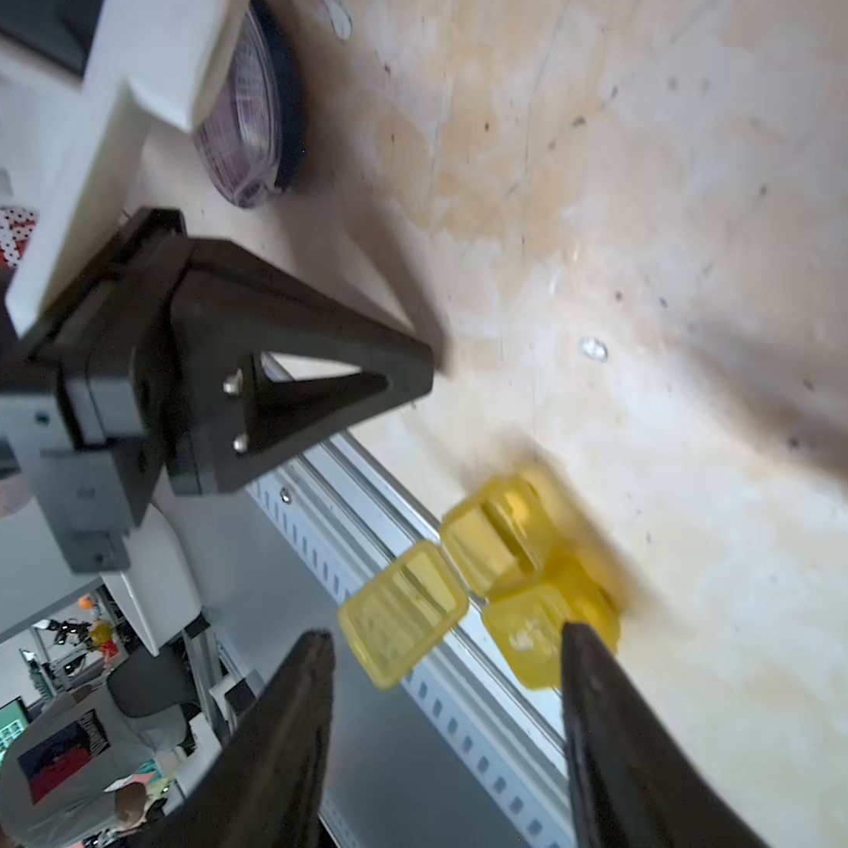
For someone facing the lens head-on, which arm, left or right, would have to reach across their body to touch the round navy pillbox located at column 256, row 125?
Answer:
Left.
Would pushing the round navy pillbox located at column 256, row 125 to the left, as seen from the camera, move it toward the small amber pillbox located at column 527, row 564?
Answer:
No.
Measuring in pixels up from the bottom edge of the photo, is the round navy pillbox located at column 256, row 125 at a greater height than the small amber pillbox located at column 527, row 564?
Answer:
Yes.
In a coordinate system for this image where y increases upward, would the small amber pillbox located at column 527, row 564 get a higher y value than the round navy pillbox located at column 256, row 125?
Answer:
No.
